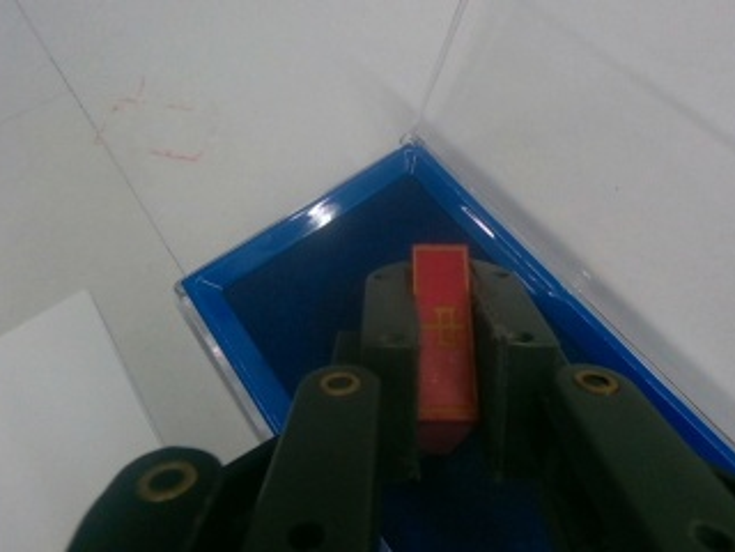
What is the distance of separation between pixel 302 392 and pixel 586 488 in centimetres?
3.8

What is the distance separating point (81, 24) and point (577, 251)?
22.5 centimetres

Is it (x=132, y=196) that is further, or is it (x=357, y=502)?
(x=132, y=196)

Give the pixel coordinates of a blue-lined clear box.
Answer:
(251, 334)

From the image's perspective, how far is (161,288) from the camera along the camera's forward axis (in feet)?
0.522

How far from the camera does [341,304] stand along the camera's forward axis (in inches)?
5.32

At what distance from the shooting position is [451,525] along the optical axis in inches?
4.29

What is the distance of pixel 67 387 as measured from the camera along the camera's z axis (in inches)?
5.77

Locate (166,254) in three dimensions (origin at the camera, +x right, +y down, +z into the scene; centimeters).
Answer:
(-6.5, -0.7, 16.5)

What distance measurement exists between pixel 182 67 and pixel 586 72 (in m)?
0.160

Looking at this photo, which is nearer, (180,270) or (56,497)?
(56,497)

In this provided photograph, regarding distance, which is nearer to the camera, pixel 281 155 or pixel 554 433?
pixel 554 433

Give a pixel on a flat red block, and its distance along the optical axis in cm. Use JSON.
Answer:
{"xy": [446, 334], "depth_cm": 9.0}

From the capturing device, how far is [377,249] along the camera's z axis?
0.466 feet

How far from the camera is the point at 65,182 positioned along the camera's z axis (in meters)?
0.181

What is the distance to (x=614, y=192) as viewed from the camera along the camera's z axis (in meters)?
0.164

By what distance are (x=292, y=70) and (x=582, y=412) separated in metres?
0.179

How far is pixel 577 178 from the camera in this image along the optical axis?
167 millimetres

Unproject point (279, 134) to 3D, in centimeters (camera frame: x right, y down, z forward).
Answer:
(-3.2, -5.2, 18.5)
